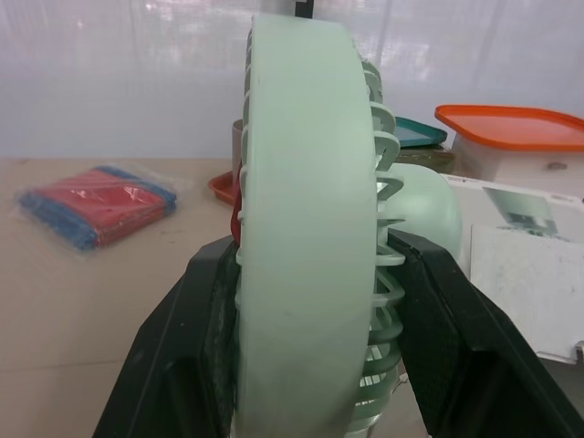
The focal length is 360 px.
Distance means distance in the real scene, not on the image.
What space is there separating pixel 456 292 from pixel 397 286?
0.045ft

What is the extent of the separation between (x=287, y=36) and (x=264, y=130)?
0.088ft

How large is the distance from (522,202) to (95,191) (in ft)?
1.578

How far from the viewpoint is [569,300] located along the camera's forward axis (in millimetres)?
212

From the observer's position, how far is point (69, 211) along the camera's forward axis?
0.389 m

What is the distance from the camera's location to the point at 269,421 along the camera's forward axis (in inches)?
2.54

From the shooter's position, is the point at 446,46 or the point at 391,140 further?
the point at 446,46

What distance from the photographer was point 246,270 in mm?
61

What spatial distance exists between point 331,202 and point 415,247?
0.082 feet

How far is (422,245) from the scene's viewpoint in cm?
7.8

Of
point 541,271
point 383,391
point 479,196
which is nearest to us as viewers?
point 383,391

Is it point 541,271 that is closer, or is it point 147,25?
point 541,271

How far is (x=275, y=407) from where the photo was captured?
64mm

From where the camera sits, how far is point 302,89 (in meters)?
0.069

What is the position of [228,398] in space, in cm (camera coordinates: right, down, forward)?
(-1.1, 3.2, 6.4)

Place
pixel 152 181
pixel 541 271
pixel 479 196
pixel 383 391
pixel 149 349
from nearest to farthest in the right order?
pixel 149 349 < pixel 383 391 < pixel 541 271 < pixel 479 196 < pixel 152 181

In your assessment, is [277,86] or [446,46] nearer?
[277,86]

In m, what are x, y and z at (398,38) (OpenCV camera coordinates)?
(0.213, -0.362, 0.705)

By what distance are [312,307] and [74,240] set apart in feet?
1.280

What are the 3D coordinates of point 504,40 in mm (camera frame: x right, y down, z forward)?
(449, -379, 740)

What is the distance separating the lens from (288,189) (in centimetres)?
6.3

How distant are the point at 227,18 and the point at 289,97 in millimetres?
649

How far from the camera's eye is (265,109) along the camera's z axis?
0.067 m
